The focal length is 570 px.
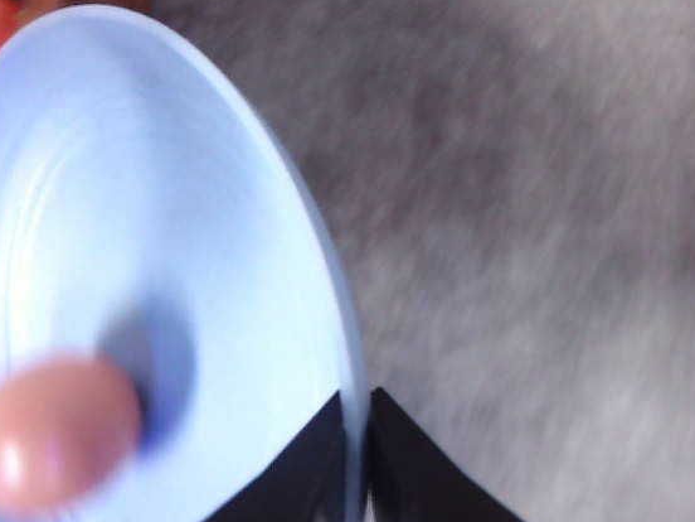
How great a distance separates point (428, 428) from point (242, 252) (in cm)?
9.3

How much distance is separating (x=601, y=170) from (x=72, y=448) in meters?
0.164

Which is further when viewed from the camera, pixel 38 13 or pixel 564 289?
pixel 38 13

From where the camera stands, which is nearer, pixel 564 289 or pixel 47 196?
pixel 564 289

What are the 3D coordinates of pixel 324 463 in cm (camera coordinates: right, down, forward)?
(-0.4, 3.1, 8.7)

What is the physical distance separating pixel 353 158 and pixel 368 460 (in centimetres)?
12.4

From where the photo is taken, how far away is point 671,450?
15.1cm

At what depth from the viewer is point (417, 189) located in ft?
0.624

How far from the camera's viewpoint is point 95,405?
0.164m

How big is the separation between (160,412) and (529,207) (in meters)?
0.125

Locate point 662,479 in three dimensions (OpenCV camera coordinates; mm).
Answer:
(85, 59, 152)

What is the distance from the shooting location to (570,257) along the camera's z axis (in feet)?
0.536

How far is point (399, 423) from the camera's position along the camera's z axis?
0.340ft

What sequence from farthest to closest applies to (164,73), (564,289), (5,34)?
(5,34), (564,289), (164,73)

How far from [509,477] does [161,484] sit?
105 millimetres

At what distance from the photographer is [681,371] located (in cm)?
14.8

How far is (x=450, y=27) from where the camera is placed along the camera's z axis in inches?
7.13

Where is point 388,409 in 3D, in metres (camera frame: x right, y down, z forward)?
(0.008, 0.029, 0.111)

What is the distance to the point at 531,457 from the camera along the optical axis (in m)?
0.172

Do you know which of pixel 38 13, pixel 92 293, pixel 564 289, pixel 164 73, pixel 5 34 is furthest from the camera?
pixel 5 34

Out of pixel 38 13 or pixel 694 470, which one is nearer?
pixel 694 470

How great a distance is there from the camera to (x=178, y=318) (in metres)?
0.163

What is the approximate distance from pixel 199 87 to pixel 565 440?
140mm
